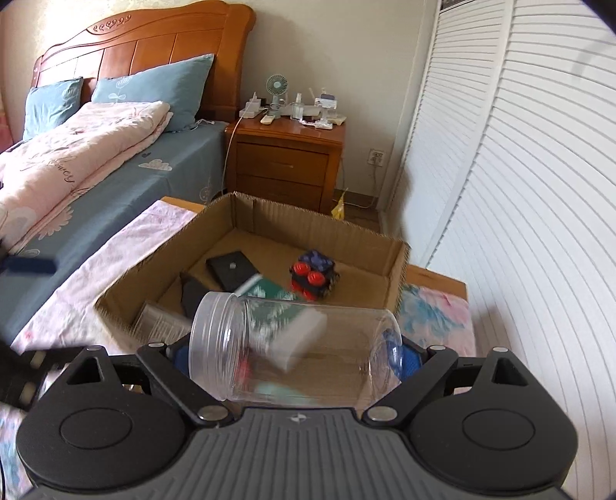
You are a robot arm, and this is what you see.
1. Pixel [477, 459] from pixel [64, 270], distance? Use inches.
25.9 inches.
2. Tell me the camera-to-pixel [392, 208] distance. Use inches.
57.1 inches.
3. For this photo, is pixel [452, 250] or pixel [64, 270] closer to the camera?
Pixel [64, 270].
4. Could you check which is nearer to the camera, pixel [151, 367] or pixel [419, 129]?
Pixel [151, 367].
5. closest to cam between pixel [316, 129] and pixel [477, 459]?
Pixel [477, 459].
